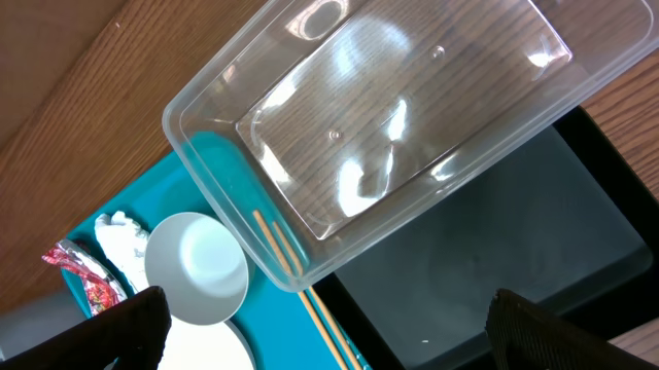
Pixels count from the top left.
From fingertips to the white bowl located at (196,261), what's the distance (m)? 0.333 m from the fingertips.
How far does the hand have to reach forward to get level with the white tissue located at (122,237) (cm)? Still 25.0 cm.
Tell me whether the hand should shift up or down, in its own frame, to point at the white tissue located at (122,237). In the end effector's frame, the vertical direction toward the white tissue located at (122,237) is down.
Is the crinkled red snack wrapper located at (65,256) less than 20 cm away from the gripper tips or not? No
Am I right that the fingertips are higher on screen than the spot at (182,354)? Yes.
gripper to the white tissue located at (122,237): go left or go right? Left for the white tissue located at (122,237).
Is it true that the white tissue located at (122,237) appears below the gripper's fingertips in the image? No.
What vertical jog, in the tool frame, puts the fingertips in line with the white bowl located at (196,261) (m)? For the arm to point straight at the white bowl located at (196,261), its up/down shift in gripper coordinates is 0.172 m down.
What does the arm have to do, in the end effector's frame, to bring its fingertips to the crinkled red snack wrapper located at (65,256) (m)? Go 0.312 m to the left, 0.170 m down and 0.247 m forward.
